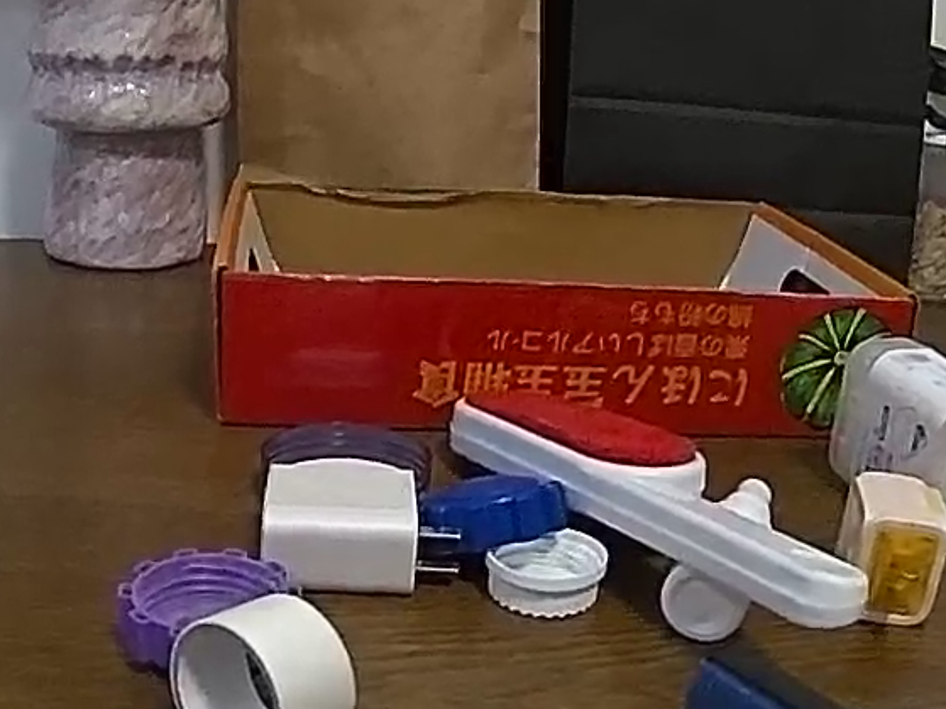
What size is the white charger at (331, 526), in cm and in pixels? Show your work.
True span: about 5.1 cm
Endpoints: (259, 526), (418, 526)
Span in the image = 418 - 259 = 159 px
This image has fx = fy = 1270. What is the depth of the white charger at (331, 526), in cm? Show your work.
Distance = focal length * true span / span in the image = 1270 * 5.1 / 159 = 40.7 cm
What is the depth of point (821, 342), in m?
0.539
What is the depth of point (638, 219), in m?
0.748
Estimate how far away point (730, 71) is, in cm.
76.0
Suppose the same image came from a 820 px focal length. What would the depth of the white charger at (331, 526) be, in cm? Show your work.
Distance = focal length * true span / span in the image = 820 * 5.1 / 159 = 26.3 cm
